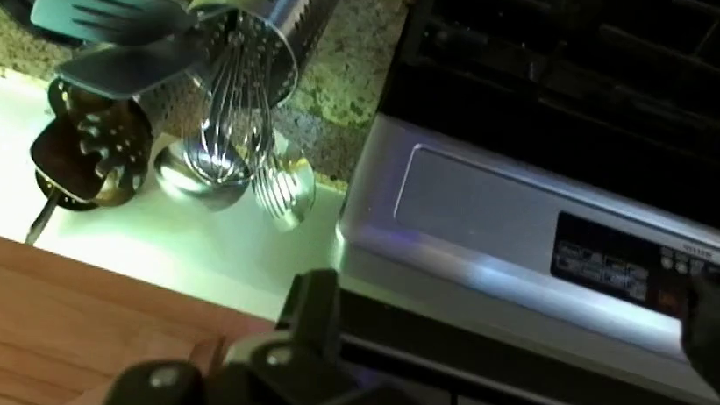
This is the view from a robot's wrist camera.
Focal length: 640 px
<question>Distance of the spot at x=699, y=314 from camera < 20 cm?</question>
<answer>Yes</answer>
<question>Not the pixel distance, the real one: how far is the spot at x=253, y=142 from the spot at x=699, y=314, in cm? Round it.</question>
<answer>57</answer>
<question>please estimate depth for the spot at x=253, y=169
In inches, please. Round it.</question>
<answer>27</answer>
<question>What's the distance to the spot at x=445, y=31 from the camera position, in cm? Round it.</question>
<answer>75</answer>
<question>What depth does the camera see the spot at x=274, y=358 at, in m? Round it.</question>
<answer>0.11</answer>
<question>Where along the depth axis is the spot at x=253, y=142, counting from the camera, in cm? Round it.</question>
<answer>68</answer>
